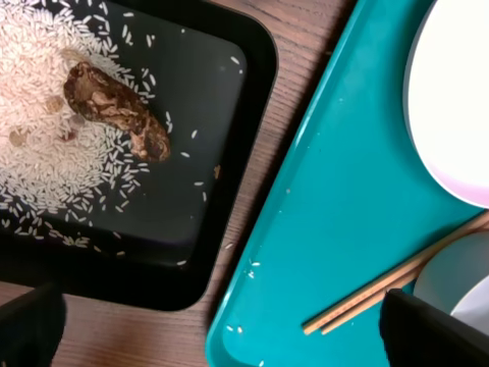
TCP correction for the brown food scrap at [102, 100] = Left by 68 mm, up by 33 mm.
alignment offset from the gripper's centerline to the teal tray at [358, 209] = Right by 102 mm, down by 55 mm.
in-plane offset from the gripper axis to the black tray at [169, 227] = Left by 39 mm, down by 62 mm.
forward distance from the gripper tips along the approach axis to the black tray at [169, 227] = 132 mm.
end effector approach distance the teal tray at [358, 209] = 147 mm.
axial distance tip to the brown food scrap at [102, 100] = 118 mm.
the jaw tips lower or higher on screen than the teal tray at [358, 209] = Lower.
